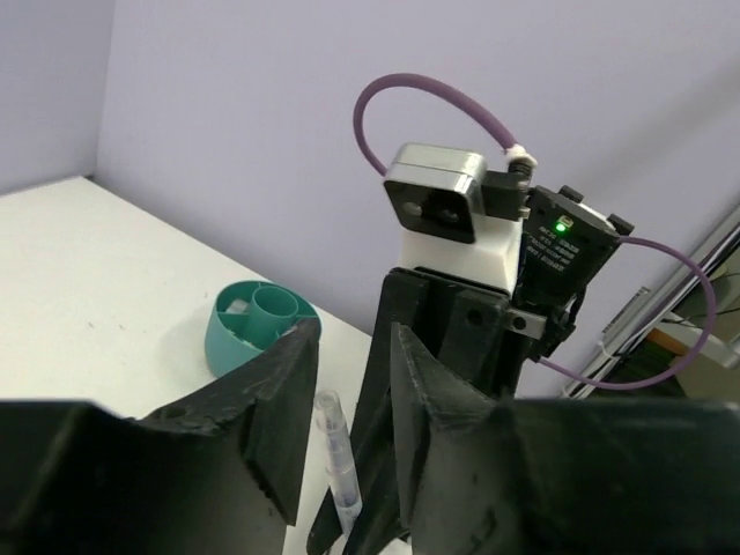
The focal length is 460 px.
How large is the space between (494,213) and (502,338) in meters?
0.062

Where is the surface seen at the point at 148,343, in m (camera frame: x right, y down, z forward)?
(-0.297, 0.083, 0.605)

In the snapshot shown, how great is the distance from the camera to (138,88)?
31.33 inches

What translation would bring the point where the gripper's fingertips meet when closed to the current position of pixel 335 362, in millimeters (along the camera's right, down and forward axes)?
(-49, 114, 584)

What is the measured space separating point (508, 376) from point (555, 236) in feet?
0.274

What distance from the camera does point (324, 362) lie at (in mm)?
722

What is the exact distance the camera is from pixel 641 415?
34 mm

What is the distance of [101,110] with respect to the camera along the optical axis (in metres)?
0.831

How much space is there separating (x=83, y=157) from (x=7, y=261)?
1.049 feet

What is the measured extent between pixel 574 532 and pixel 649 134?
0.733m

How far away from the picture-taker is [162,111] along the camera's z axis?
2.633 ft

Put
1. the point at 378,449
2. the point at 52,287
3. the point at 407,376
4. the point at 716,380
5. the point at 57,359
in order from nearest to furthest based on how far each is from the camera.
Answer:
the point at 407,376 → the point at 378,449 → the point at 57,359 → the point at 52,287 → the point at 716,380

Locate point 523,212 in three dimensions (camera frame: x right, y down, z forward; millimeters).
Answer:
(67, -31, 199)

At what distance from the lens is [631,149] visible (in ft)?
2.084

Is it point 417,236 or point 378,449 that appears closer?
point 378,449

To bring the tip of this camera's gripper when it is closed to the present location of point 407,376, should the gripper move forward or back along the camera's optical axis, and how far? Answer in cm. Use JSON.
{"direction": "back", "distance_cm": 5.0}

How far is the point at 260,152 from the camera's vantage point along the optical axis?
0.787m

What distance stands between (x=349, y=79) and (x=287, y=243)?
0.308 m

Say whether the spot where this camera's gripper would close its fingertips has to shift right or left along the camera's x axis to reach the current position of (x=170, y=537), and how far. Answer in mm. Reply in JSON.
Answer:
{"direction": "left", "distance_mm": 16}

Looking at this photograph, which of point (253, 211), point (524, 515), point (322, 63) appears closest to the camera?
point (524, 515)

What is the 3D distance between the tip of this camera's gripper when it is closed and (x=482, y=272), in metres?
0.089

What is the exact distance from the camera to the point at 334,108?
72.5cm

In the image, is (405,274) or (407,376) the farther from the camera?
(405,274)

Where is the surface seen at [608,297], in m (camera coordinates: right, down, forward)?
(0.388, 0.026, 0.734)

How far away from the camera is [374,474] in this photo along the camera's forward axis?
187 millimetres

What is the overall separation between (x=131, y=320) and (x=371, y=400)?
53.5cm

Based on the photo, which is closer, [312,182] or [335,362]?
[335,362]
